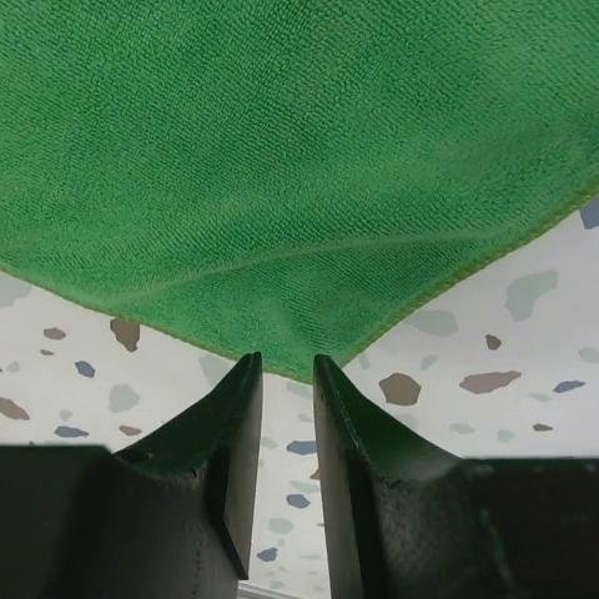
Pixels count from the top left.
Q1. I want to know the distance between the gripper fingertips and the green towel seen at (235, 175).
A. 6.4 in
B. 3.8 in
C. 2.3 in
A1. C

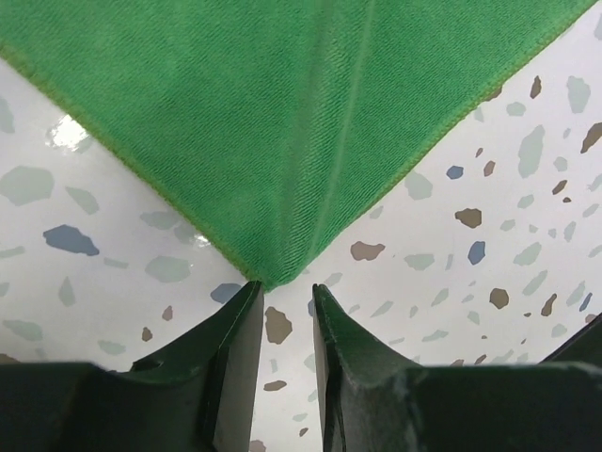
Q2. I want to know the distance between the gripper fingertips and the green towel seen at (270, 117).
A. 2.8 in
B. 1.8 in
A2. A

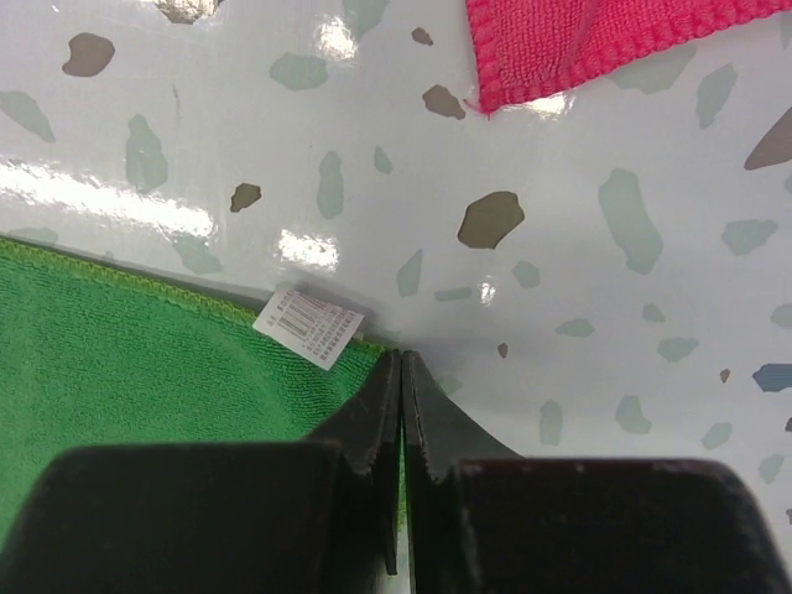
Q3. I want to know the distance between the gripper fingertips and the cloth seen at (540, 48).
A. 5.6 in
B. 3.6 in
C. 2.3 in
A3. B

